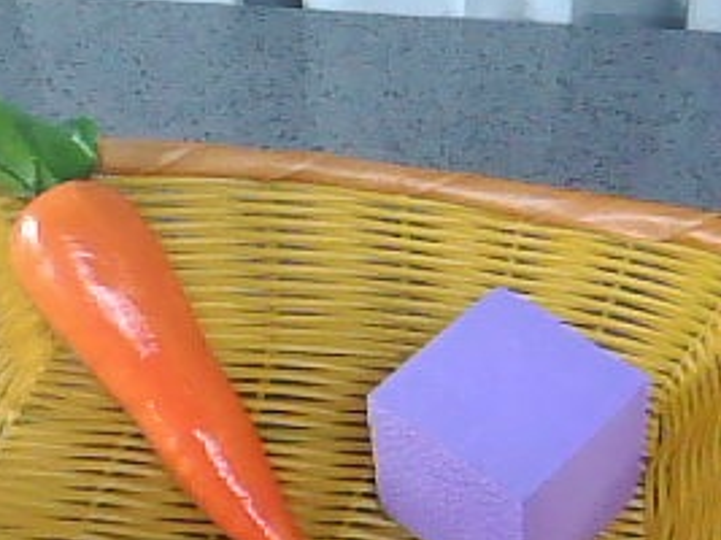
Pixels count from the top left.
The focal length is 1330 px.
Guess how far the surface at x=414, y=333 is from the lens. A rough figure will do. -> About 47 cm from the camera.
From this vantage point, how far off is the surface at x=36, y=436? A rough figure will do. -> Maybe 45 cm.
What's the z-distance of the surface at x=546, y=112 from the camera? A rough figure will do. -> Roughly 59 cm.
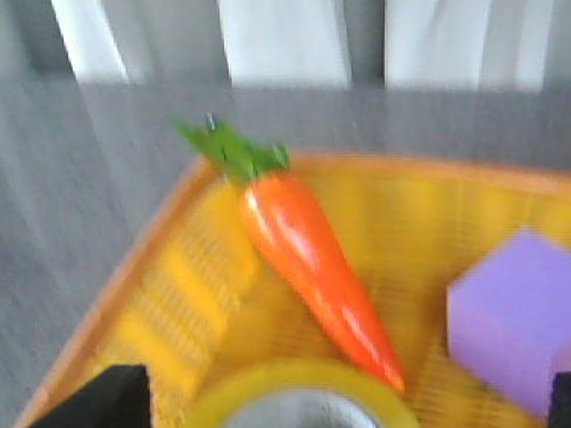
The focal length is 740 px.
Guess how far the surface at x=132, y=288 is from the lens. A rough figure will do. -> About 37 cm from the camera.
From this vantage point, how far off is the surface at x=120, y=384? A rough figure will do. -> Maybe 11 cm.
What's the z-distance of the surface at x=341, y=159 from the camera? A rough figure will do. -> Roughly 43 cm.
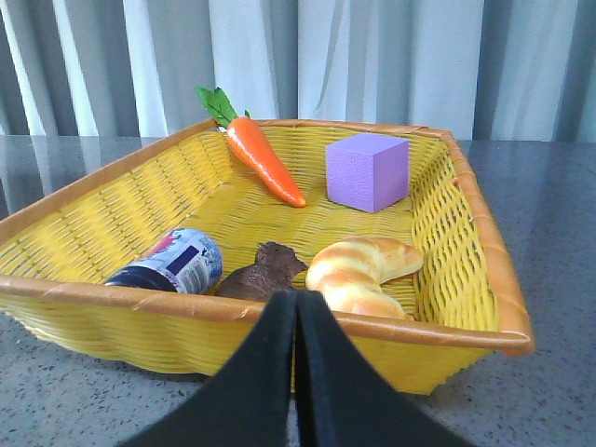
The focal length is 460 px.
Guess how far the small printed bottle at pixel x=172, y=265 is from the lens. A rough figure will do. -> About 27 cm from the camera.
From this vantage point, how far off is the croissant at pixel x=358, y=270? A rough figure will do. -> Maybe 29 cm.
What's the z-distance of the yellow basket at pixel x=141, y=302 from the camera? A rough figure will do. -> Roughly 20 cm.
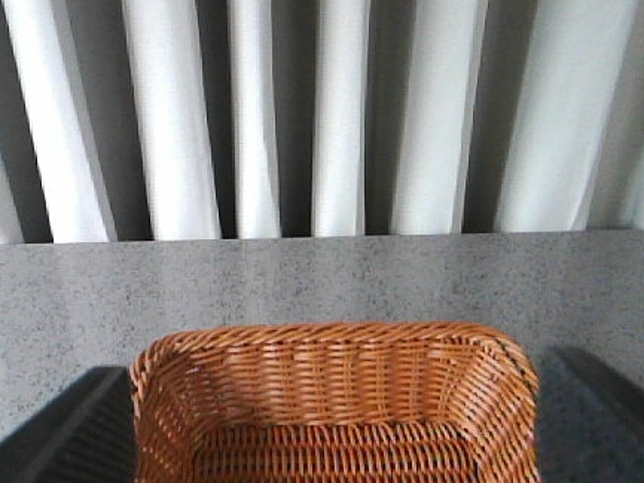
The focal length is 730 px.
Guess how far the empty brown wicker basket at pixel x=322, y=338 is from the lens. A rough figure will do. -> About 47 cm from the camera.
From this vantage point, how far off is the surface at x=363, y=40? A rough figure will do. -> Maybe 59 cm.
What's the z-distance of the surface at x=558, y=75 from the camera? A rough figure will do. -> Roughly 61 cm.
